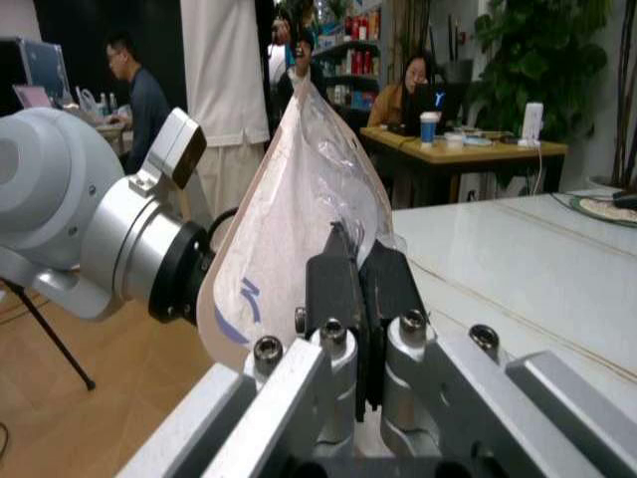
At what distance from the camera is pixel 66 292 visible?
0.266 m

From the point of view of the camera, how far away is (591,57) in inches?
86.11

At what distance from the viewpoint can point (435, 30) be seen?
364.5 centimetres

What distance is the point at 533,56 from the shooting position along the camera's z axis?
88.30 inches

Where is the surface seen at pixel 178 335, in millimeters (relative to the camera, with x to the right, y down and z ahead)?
(-797, 413, 1837)

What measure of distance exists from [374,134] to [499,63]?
4.032 ft

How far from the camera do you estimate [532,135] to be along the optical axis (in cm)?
161.9

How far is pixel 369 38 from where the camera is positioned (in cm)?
298.1

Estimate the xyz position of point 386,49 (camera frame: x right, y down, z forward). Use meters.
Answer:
(0.657, -1.351, 3.057)

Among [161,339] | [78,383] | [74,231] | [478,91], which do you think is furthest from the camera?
[478,91]

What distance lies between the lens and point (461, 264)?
0.563 meters

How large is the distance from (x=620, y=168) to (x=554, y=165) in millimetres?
878

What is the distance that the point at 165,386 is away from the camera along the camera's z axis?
4.958ft

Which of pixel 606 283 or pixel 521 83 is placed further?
pixel 521 83

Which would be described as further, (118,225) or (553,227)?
(553,227)

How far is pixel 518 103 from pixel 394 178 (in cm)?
101.2

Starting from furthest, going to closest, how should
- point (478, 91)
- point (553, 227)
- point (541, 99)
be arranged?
point (478, 91) → point (541, 99) → point (553, 227)

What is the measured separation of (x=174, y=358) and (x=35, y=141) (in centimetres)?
162.1

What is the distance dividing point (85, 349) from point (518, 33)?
327.6 centimetres

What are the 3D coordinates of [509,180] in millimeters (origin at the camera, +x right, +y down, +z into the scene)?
(1537, -350, 2575)

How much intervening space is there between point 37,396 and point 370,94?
285.4 cm

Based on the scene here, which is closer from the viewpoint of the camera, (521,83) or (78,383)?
(78,383)

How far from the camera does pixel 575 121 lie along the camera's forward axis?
2545mm
